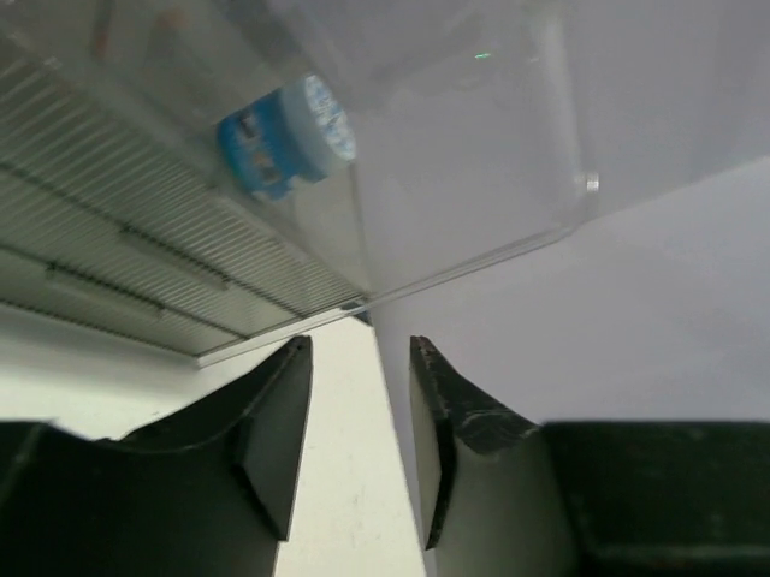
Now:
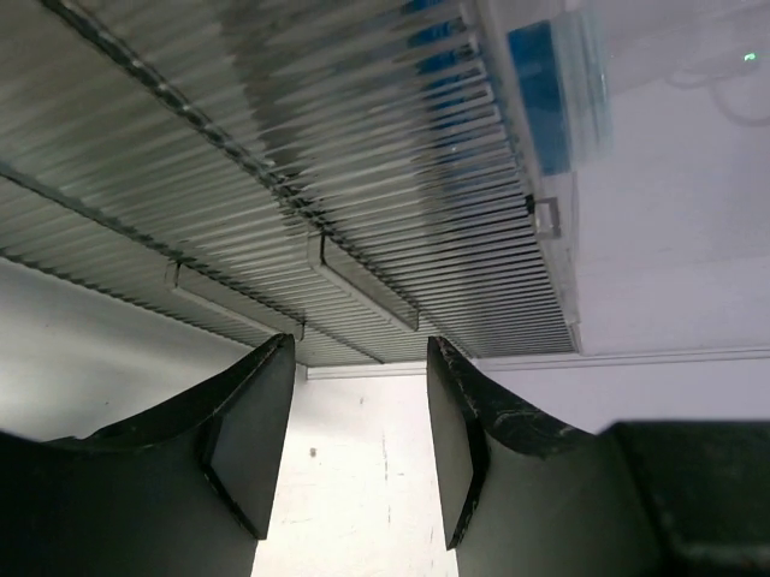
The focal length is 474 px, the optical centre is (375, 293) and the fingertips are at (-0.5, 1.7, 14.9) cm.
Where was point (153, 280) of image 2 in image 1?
[31, 281]
